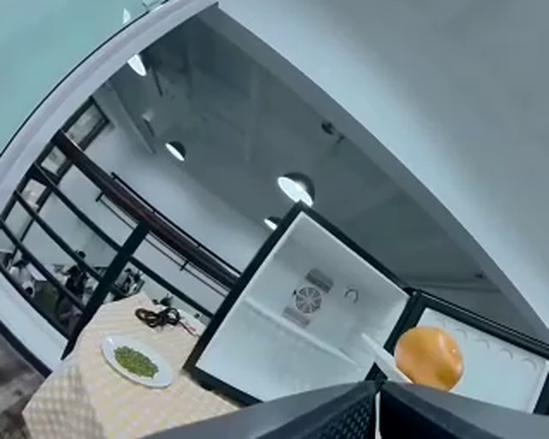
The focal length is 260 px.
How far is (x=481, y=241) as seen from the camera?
152.9cm

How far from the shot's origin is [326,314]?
0.788 m

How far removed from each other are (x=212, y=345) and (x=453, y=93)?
248.8cm

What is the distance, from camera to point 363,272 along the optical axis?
664 millimetres

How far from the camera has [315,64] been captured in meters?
1.598

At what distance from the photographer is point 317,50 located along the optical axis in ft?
5.356

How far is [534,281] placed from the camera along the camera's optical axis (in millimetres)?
1569

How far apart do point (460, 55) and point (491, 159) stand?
3.346 feet

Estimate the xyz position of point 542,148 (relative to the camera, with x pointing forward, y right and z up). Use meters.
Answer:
(1.657, 2.560, 0.844)

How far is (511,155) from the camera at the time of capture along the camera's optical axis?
177.6cm

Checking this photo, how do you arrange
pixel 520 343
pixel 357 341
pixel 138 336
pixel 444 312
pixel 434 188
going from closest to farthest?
pixel 520 343
pixel 444 312
pixel 138 336
pixel 357 341
pixel 434 188

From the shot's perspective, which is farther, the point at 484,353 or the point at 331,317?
the point at 331,317

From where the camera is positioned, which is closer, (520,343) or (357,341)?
(520,343)

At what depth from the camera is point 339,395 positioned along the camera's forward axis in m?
0.083

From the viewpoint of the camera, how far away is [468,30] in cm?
157.1

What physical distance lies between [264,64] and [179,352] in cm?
171.9

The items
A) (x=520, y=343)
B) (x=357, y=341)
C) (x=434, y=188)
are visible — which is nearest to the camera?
(x=520, y=343)

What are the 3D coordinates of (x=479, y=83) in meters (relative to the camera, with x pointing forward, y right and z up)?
(1.774, 1.740, 1.358)

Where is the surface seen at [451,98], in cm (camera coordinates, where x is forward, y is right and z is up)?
(179.7, 141.8, 111.0)

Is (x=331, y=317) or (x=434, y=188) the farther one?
(x=434, y=188)

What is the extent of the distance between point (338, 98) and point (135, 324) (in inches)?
60.81

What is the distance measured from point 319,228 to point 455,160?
5.594ft

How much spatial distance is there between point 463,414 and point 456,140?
7.470 ft
